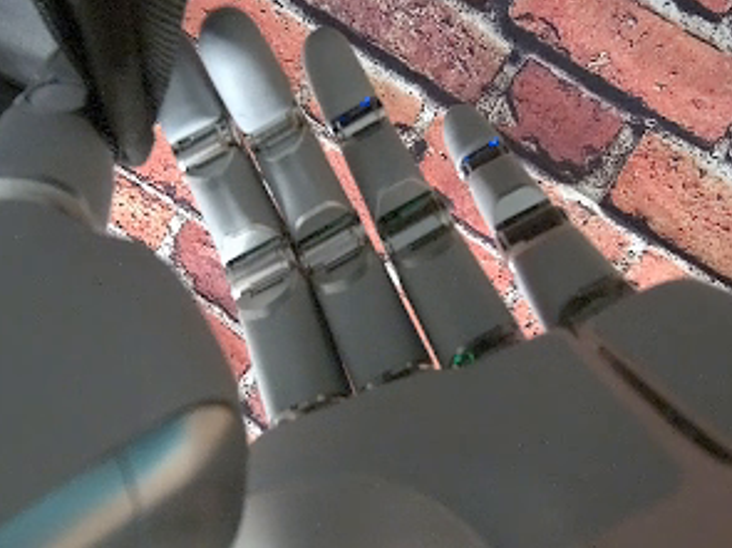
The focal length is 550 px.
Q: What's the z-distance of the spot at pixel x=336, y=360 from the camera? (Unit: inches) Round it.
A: 5
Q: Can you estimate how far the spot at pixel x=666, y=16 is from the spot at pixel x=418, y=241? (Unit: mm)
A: 396
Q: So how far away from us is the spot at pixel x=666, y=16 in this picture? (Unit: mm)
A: 415
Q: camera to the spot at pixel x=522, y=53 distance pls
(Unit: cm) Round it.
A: 43
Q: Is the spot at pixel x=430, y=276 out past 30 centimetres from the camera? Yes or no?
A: no
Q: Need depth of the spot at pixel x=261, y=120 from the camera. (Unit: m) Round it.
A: 0.13
